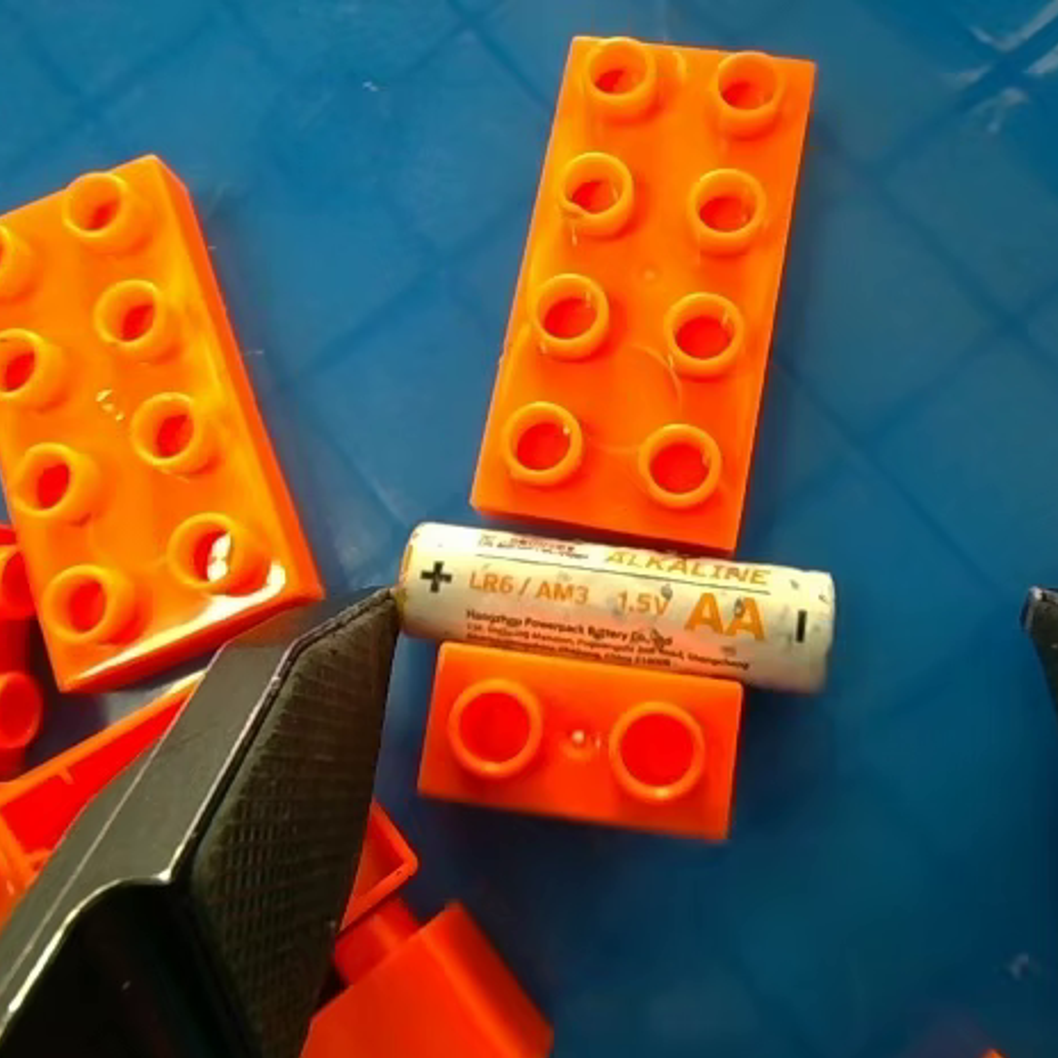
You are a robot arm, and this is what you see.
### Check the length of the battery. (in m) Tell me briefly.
About 0.048 m, I think.

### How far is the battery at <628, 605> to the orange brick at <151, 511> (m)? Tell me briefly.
Straight line: 0.058 m.

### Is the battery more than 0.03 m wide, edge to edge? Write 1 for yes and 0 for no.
0

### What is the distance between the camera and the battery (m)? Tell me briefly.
Around 0.099 m.

